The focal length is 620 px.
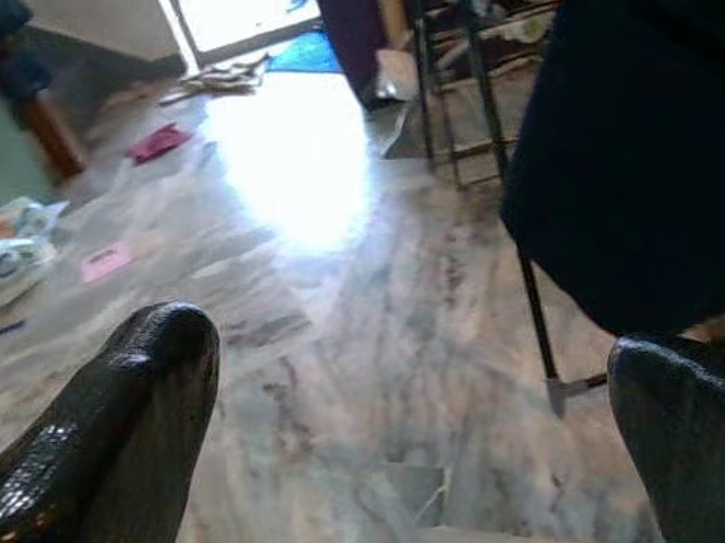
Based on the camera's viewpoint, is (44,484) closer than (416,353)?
Yes

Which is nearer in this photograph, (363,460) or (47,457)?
(47,457)

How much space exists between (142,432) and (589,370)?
100.0 centimetres

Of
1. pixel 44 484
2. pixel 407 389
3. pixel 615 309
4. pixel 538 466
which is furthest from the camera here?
pixel 407 389

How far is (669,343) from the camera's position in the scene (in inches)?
3.36

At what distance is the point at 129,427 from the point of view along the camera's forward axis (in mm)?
67

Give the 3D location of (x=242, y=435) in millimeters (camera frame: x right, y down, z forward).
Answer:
(-210, 289, 1066)

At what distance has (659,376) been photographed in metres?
0.085

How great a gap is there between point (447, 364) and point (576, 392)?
228 millimetres

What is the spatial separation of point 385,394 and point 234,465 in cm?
28.2

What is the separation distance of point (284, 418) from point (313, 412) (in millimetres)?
52

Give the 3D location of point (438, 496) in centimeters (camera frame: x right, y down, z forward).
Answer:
(11.4, 33.4, 88.3)

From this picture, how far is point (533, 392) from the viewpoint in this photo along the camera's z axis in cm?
97.8

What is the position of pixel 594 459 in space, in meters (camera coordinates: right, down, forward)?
(0.339, 0.274, 0.867)

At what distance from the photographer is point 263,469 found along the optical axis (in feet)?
3.267

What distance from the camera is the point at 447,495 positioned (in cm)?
88.1

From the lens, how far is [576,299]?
51.1 cm

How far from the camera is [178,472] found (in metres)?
0.083

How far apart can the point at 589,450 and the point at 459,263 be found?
0.492 meters

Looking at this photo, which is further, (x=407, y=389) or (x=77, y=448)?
(x=407, y=389)

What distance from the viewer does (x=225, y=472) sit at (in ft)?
3.311

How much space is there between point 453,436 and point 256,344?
1.558 feet

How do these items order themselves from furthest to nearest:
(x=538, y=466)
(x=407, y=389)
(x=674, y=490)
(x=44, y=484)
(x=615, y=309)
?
(x=407, y=389)
(x=538, y=466)
(x=615, y=309)
(x=674, y=490)
(x=44, y=484)
